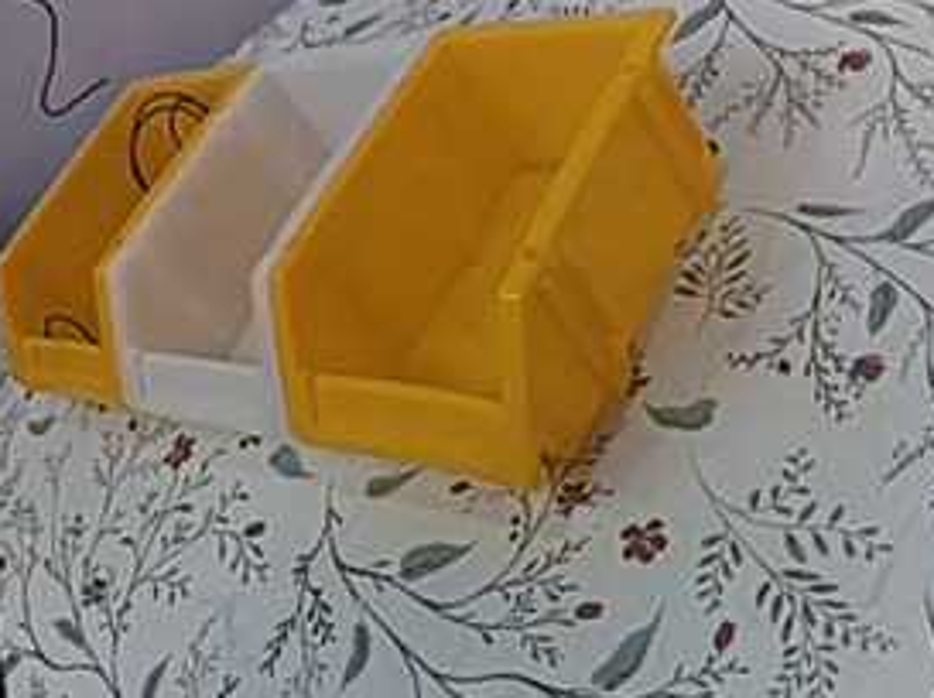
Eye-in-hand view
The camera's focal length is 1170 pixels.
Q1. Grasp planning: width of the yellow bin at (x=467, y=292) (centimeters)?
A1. I'd say 13.4 cm.

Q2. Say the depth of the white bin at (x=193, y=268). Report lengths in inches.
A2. Roughly 20.5 in.

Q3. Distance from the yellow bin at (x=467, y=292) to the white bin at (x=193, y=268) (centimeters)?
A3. 13.9 cm

